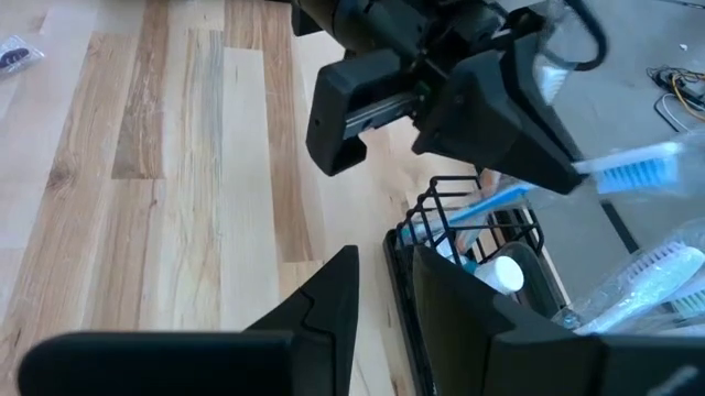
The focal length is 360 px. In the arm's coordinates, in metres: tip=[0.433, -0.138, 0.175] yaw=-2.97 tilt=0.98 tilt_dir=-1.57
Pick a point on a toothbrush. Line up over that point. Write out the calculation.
Toothbrush: pixel (664, 268)
Going straight down, the gripper lands at: (305, 366)
Offset right in the picture ≈ 0.122 m
Offset up in the picture ≈ 0.012 m
Picture right, in the arm's axes = (cos(yaw), sin(yaw)) = (cos(-2.97), sin(-2.97)) = (-0.985, -0.171)
Picture up, in the arm's axes = (-sin(yaw), cos(yaw)) = (0.171, -0.985)
Move = offset right × picture right + offset up × picture up = 0.122 × (-0.985, -0.171) + 0.012 × (0.171, -0.985) = (-0.118, -0.033) m
New position = tip + move = (0.433, -0.138) + (-0.118, -0.033) = (0.315, -0.171) m
Length of the move = √((-0.118)² + (-0.033)²) = 0.123 m
Lined up before the move (within 0.02 m)? 0.123 ≥ 0.02, so no
